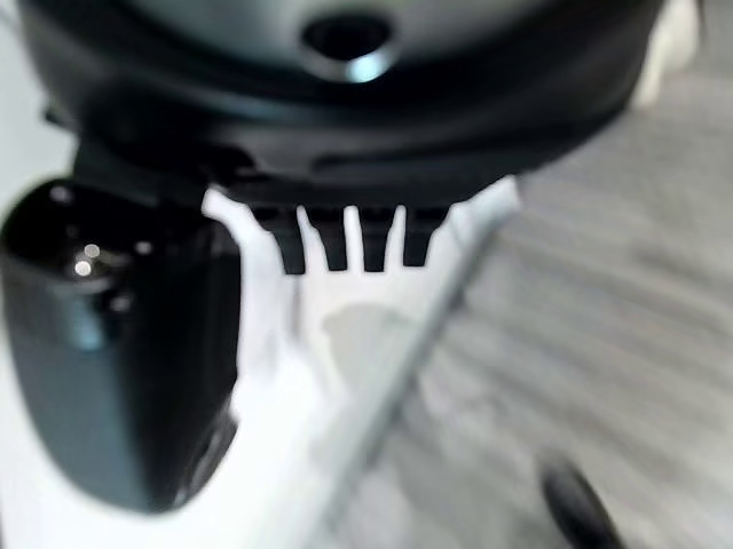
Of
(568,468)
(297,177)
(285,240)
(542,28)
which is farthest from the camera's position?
(568,468)

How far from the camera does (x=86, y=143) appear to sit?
59 millimetres

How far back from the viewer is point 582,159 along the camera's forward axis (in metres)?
0.696

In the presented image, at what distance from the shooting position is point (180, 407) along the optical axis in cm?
7.8

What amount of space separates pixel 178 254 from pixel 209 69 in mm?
32

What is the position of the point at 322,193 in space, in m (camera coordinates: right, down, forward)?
(-0.009, -0.019, 0.070)

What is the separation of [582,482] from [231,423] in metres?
0.635

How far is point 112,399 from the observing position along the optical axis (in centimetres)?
6.4

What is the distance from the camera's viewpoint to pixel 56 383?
0.063 meters

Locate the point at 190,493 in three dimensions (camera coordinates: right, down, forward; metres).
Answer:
(-0.049, 0.058, 0.096)

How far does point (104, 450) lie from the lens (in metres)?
0.069

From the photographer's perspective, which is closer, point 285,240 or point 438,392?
point 285,240

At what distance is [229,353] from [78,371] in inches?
1.35

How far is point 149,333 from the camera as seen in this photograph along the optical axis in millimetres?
62

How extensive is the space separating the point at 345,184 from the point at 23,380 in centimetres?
6.9

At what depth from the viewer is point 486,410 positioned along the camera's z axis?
634mm

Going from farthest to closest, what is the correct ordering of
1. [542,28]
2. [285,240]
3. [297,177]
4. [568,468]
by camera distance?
[568,468]
[285,240]
[297,177]
[542,28]

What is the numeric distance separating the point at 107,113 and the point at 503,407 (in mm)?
683

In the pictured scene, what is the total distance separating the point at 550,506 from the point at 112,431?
675 mm

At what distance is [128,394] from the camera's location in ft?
0.211

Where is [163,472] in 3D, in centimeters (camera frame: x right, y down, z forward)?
(-4.6, 4.3, 7.9)

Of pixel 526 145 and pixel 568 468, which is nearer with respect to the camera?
pixel 526 145
